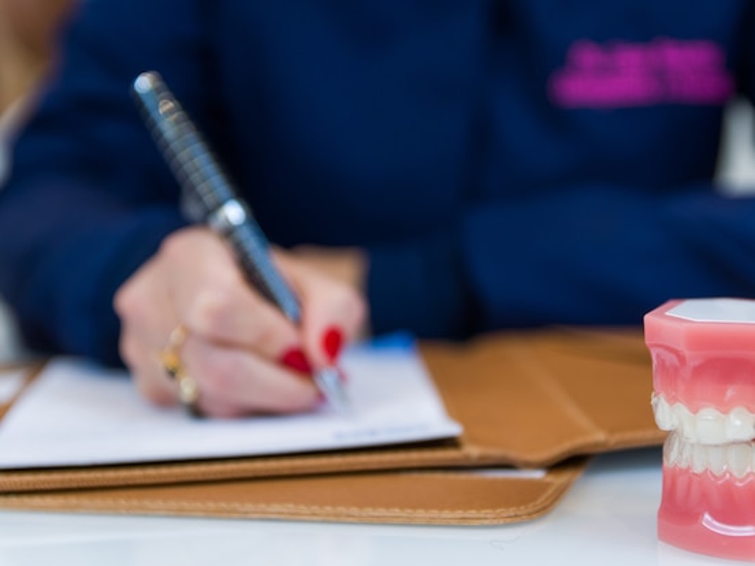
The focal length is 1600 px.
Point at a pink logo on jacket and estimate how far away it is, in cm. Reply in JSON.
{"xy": [642, 74], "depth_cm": 73.5}
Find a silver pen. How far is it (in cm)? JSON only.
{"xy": [220, 208], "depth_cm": 54.5}
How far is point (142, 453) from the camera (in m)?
0.473
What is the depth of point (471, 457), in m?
0.474
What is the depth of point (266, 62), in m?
0.737
